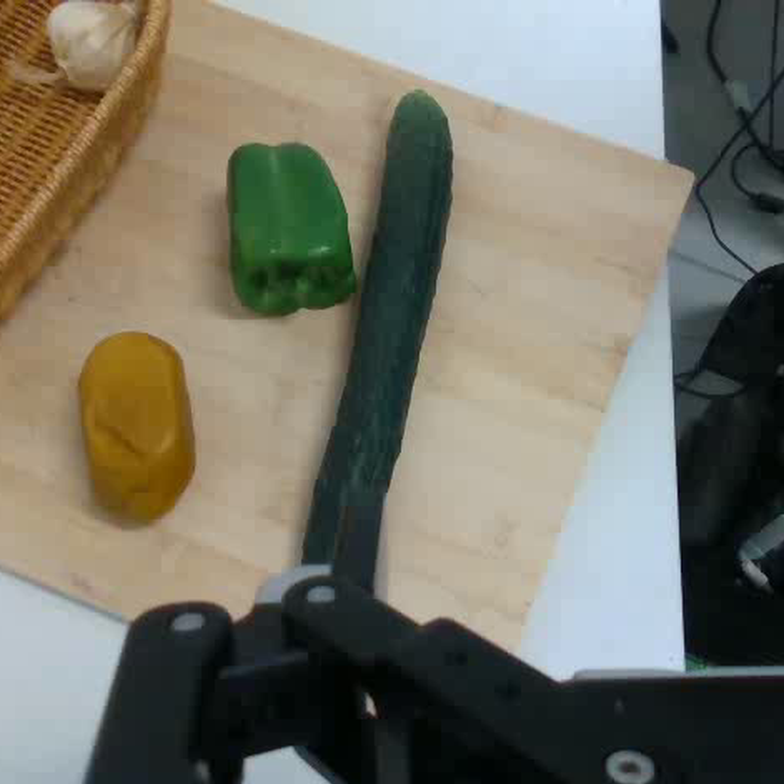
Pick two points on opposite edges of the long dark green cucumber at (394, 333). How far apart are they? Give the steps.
Actual span ≈ 3.4 cm
Endpoints: (357, 326), (422, 339)
Span in the image = √((422 - 357)² + (339 - 326)²) = 66 px
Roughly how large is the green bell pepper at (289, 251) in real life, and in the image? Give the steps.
Actual span ≈ 8.5 cm
Endpoints: (275, 146), (298, 308)
Span in the image = √((298 - 275)² + (308 - 146)²) = 164 px
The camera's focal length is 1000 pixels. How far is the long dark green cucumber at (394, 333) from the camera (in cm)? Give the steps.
Depth = focal length · actual span / span in the image = 1000 · 3.4 / 66 = 51.5 cm
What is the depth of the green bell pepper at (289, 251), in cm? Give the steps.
Depth = focal length · actual span / span in the image = 1000 · 8.5 / 164 = 51.8 cm
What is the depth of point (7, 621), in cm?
49.3
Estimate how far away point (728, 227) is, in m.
1.276
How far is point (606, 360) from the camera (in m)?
0.551
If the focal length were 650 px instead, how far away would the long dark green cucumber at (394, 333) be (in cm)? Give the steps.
Depth = focal length · actual span / span in the image = 650 · 3.4 / 66 = 33.5 cm
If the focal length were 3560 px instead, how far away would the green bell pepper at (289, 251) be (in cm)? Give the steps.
Depth = focal length · actual span / span in the image = 3560 · 8.5 / 164 = 184.5 cm
